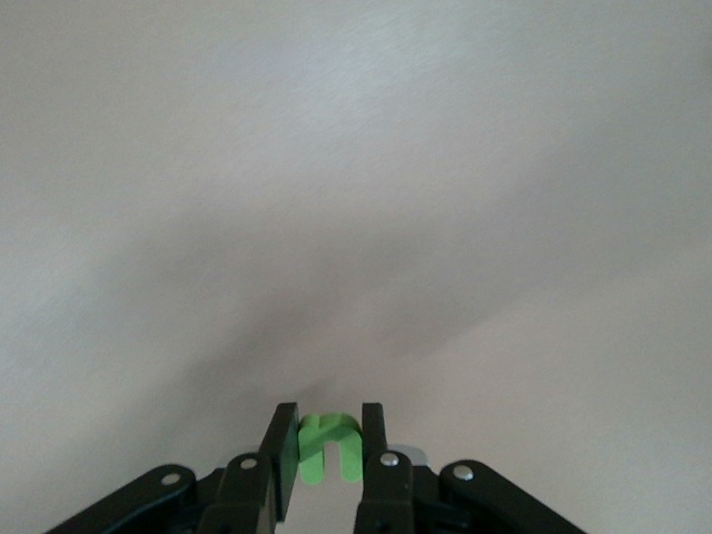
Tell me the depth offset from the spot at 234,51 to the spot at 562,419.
5.5 cm.
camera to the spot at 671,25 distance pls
20.0 cm.
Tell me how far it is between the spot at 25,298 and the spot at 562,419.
28.2 cm.
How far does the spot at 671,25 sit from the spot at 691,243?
10.8 cm.
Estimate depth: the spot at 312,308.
21.2 cm.
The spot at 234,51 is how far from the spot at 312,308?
12.1 cm.
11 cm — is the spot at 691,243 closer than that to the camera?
Nope.
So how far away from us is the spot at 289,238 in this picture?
20.4 cm.
